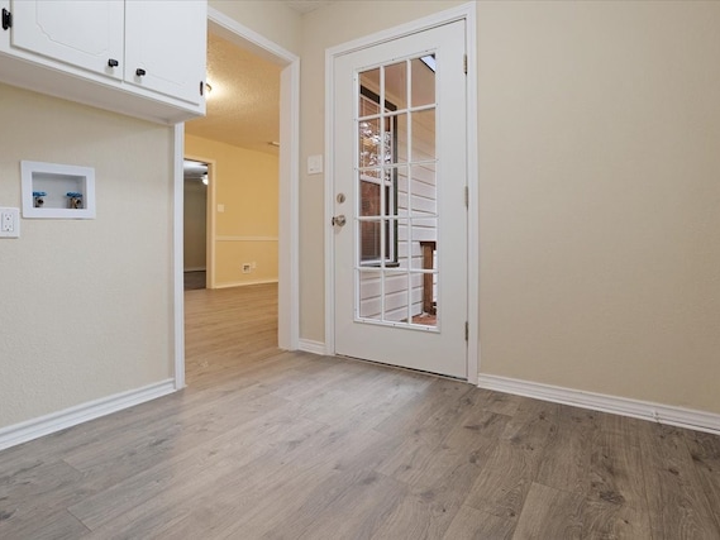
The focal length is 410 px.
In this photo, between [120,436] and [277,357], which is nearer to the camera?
[120,436]

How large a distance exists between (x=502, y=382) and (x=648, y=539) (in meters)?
1.09

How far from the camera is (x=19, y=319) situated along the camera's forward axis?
1.58 meters

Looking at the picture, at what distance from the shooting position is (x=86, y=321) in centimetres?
178

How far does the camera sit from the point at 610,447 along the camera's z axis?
1.56m

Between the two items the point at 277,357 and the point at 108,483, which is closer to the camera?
the point at 108,483

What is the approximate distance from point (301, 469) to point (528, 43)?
218 cm

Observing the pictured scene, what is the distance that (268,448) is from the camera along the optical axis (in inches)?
60.9

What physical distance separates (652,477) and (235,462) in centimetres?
140

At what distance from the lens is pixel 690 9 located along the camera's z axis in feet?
5.57

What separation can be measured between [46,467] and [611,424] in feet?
7.16

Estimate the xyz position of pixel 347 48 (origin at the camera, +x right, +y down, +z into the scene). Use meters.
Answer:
(-0.08, -1.43, 2.66)

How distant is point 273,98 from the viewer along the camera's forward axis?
4.71 meters

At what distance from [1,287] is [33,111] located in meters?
0.68

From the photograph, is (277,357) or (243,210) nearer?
(277,357)

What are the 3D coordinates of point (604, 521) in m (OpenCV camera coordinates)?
(0.68, 0.70, 1.14)

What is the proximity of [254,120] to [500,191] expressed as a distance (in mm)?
4304

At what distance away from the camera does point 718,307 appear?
1682 mm

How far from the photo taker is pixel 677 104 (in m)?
1.73

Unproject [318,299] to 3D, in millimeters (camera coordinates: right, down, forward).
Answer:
(-289, 201, 2849)

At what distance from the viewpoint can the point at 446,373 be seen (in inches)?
92.4

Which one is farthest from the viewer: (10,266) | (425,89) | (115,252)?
(425,89)

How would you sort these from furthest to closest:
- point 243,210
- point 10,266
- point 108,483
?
point 243,210
point 10,266
point 108,483
